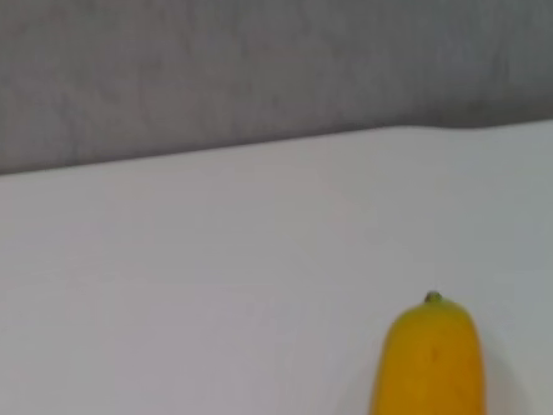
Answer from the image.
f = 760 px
Operator: Tell me the distance from the viewpoint to the table at pixel [125, 341].
(A) 1084 mm (B) 346 mm (C) 612 mm (D) 195 mm
Robot: B
Operator: Depth reading at point [196, 396]?
(A) 306 mm (B) 175 mm
Robot: A
Operator: What distance separates point [252, 318] from the camera?
(A) 162 mm (B) 75 mm (C) 35 mm (D) 349 mm
Robot: D
